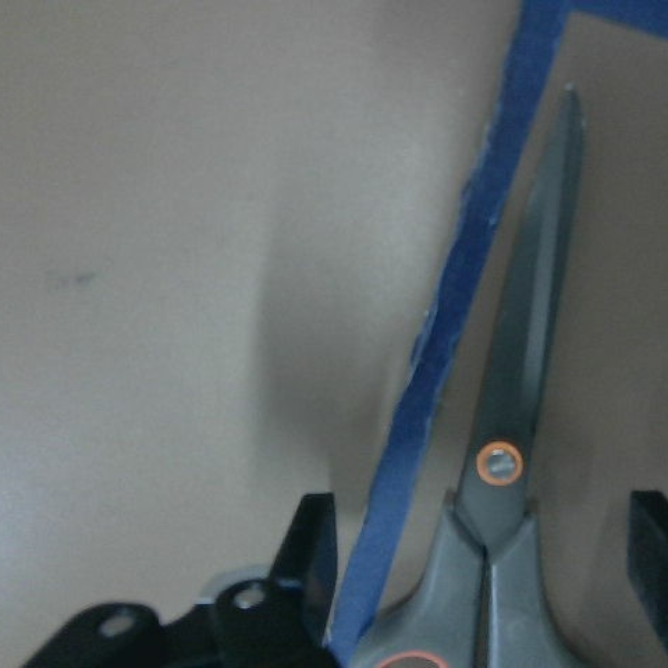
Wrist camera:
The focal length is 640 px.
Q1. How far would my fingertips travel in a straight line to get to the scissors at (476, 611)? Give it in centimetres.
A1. ~1.0 cm

